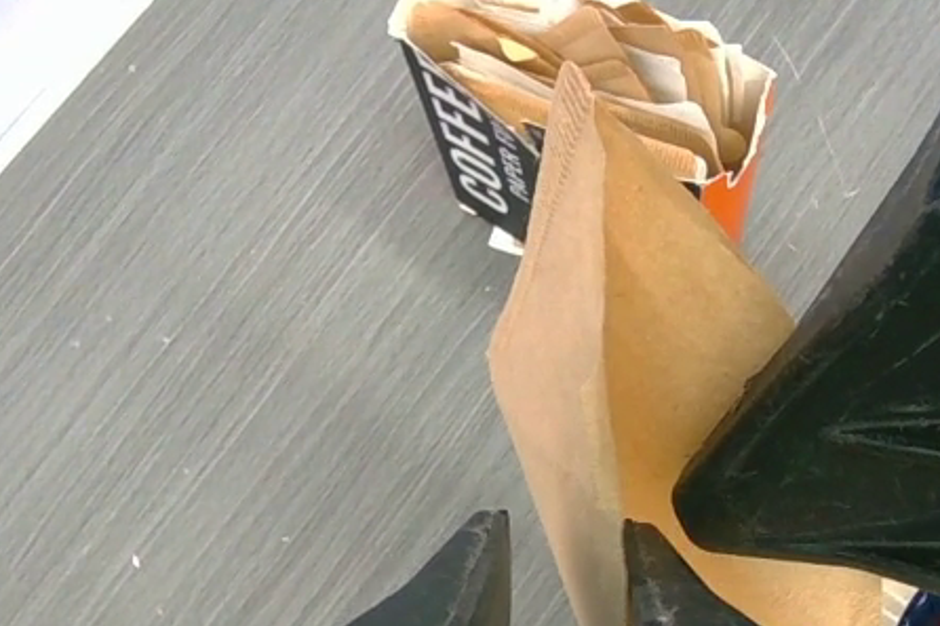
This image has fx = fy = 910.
Given the orange box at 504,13 and the brown paper coffee filter at 639,325, the closer one to the gripper is the brown paper coffee filter.
